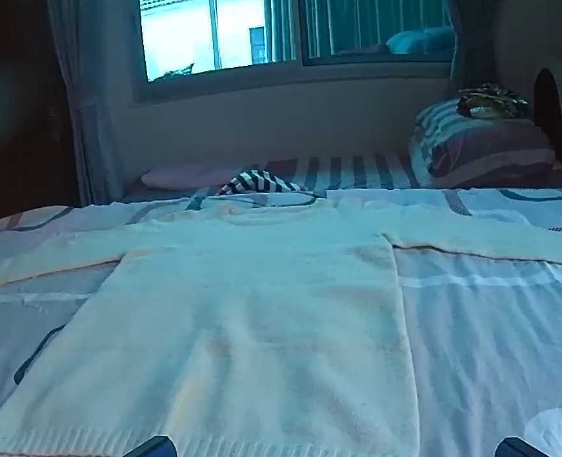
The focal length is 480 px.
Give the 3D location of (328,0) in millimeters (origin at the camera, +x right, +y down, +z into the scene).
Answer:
(203, -1150, 2225)

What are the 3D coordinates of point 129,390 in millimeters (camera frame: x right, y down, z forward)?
(-132, 132, 381)

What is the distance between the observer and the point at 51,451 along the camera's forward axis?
0.313 metres

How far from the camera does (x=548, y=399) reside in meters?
0.316

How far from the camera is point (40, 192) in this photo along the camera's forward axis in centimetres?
253.4

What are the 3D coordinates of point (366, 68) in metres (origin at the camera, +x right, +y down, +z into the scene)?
(0.387, -0.782, 2.213)

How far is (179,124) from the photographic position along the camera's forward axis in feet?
7.793

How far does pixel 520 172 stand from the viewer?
1.518 meters

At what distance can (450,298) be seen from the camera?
477 mm

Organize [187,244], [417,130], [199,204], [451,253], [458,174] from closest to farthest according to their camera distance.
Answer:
[451,253], [187,244], [199,204], [458,174], [417,130]

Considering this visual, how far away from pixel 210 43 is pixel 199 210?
1867 mm

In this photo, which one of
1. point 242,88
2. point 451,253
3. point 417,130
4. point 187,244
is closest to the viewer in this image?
point 451,253

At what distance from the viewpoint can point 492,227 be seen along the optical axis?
2.100ft

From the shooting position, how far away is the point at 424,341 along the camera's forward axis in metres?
0.411

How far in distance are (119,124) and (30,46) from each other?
715 mm

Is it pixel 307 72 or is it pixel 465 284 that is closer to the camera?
pixel 465 284

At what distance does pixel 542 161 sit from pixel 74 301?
1.511m

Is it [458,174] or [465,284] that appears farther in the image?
[458,174]

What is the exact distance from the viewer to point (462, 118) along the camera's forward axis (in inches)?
67.22

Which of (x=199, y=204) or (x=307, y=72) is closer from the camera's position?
(x=199, y=204)

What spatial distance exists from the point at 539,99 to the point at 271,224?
1830 millimetres

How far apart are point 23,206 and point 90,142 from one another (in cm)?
67.9

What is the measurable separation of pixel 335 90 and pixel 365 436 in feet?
6.931
